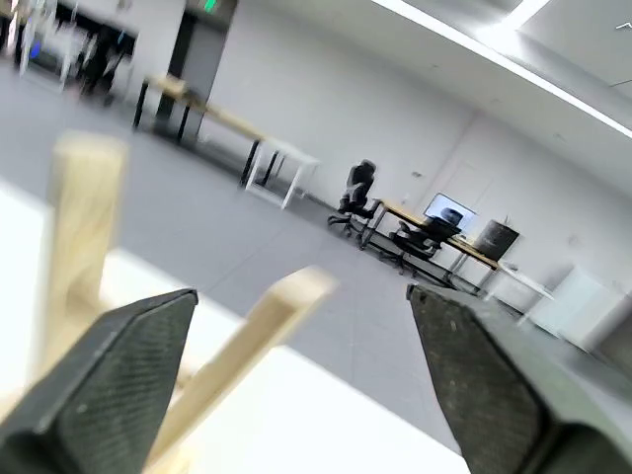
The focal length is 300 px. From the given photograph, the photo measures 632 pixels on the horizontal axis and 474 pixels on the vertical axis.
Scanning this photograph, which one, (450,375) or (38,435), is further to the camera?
(450,375)

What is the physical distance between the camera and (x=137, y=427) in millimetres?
68

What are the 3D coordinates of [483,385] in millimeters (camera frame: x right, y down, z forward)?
(35, 26, 62)

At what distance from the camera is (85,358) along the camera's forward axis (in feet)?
0.18

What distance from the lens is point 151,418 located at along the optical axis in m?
0.07

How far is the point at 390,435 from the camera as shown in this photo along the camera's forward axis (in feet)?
1.27

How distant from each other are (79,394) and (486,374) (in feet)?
0.25

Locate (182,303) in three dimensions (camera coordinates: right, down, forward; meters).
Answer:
(-0.039, 0.013, 0.089)

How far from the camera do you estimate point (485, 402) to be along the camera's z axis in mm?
62

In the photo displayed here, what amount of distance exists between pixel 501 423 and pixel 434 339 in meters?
0.03

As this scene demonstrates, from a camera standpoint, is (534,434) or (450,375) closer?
(534,434)

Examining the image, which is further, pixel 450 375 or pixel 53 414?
pixel 450 375

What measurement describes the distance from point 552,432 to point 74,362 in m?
0.08

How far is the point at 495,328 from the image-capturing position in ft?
0.21

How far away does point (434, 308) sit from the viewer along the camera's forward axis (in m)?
0.08

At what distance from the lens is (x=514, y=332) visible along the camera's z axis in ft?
0.21

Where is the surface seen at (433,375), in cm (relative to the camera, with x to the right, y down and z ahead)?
(3.4, 3.2, 8.4)

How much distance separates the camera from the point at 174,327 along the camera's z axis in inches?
3.34
